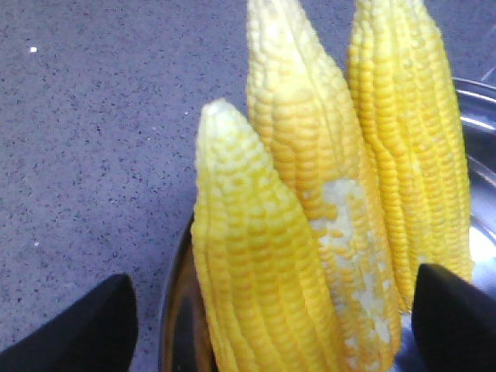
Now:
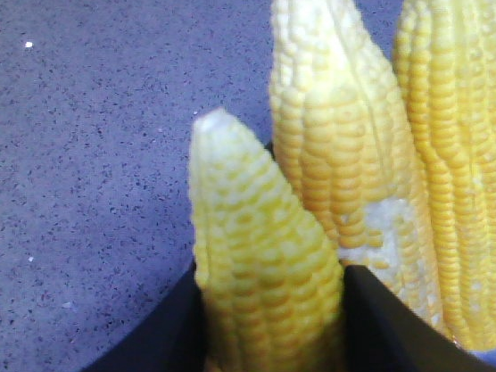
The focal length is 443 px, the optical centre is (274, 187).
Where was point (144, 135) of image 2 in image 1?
[139, 133]
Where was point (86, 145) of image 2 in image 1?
[87, 142]
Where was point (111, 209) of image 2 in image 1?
[110, 199]
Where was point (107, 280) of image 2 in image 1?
[106, 263]
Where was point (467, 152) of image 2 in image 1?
[406, 143]
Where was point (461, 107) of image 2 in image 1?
[399, 106]
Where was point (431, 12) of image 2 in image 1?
[372, 29]
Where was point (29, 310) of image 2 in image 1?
[35, 290]
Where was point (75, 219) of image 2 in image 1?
[77, 208]
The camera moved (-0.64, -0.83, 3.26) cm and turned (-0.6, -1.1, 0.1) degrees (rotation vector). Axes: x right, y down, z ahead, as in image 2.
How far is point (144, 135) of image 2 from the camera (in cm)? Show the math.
Same point in image 1: (139, 133)
Lens distortion: small
With the camera's turn undone = (139, 133) rotated by (0.6, 1.1, -0.1) degrees = (148, 129)
Disparity in y = 129 - 135 = -6 px, too small to triangulate
Depth by eye ≈ 31.0 cm
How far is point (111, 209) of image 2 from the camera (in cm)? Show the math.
Same point in image 1: (110, 199)
Lens distortion: small
With the camera's turn undone = (110, 199) rotated by (0.6, 1.1, -0.1) degrees = (120, 195)
Disparity in y = 195 - 209 = -14 px
Pixels from centre = 195 - 187 = 8 px
Depth = (focal length × move down - pixels from centre × move ahead) / disparity = (443 × (-0.83) - 8 × 3.26) / (-14) = (-367.69 - 26.08) / (-14) = -393.77 / (-14) = 28.1 cm
